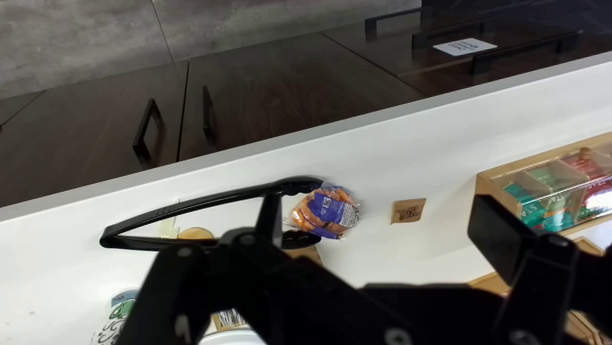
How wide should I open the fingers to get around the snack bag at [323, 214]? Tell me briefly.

Roughly 0.097m.

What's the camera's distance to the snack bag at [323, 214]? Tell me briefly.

Depth: 0.510m.

